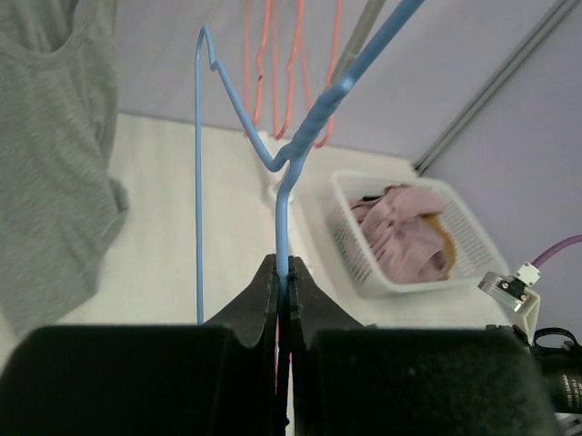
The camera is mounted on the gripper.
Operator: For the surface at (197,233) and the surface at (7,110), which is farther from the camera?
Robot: the surface at (197,233)
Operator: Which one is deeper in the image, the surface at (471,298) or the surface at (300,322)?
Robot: the surface at (471,298)
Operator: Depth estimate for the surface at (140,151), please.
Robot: 0.651m
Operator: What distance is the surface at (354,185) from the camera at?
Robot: 0.711m
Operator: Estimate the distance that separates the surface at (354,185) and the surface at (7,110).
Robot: 0.546m
